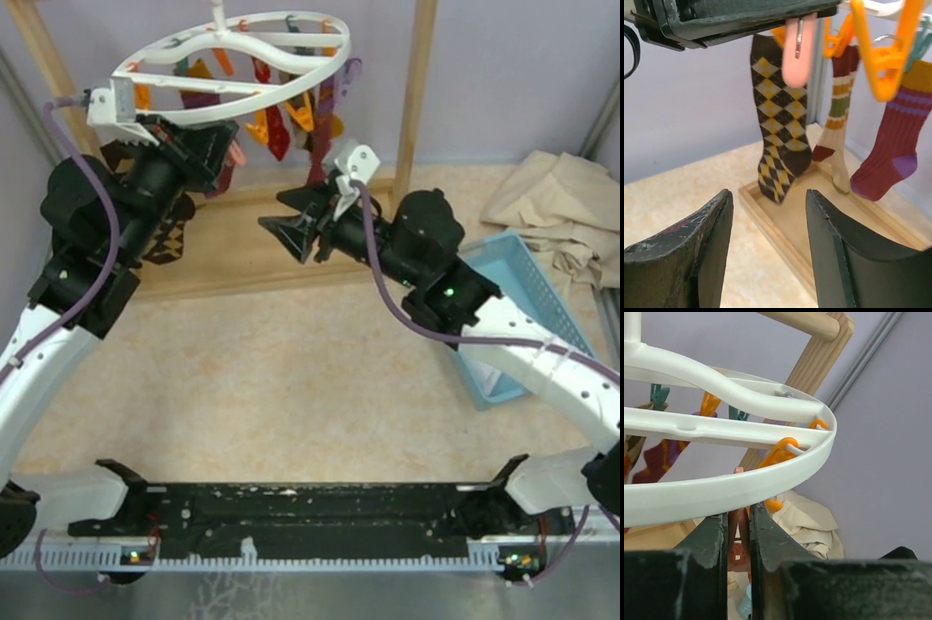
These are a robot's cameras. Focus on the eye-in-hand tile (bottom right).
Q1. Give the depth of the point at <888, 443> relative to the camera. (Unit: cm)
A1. 81.8

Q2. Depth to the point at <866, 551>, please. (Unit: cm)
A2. 86.3

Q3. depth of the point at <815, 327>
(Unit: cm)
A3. 32.5

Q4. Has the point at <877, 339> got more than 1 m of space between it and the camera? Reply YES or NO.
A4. NO

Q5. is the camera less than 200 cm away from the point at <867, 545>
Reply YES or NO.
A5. YES

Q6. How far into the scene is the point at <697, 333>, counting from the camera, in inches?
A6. 19.7

